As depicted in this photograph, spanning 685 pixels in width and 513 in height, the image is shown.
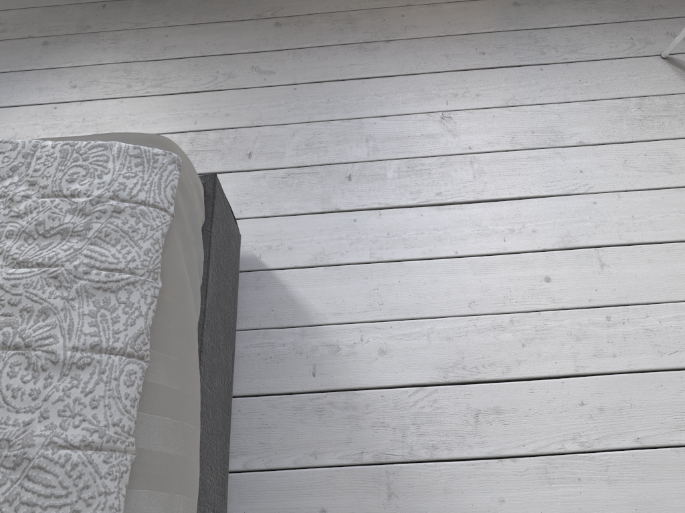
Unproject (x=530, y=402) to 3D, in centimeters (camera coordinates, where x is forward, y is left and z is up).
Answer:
(138, -44, -35)

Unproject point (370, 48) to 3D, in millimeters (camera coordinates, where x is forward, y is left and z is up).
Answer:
(2018, -94, 702)

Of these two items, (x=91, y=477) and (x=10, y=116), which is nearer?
(x=91, y=477)

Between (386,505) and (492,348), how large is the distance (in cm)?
45

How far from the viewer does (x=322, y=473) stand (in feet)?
4.38

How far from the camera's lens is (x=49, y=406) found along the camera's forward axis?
835 mm

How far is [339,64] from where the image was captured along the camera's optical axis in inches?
78.4

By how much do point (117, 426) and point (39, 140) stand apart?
0.58 meters

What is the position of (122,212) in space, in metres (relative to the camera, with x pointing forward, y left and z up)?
(1.02, 0.38, 0.07)

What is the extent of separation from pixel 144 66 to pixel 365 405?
141 centimetres

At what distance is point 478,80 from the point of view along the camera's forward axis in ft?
6.27

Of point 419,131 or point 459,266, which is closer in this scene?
point 459,266

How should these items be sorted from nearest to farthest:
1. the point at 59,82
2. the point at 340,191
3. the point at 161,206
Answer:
the point at 161,206, the point at 340,191, the point at 59,82

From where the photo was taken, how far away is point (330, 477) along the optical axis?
4.36 feet

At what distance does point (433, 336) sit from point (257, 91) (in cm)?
101

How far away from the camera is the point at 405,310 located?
1521 millimetres

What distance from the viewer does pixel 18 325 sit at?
0.90 metres

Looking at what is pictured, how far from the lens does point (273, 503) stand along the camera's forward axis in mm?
1308

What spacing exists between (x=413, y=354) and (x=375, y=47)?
111cm

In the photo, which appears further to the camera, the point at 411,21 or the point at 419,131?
the point at 411,21

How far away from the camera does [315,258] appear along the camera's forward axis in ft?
5.30

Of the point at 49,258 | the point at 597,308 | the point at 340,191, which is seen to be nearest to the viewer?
the point at 49,258

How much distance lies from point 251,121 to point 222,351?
0.85m
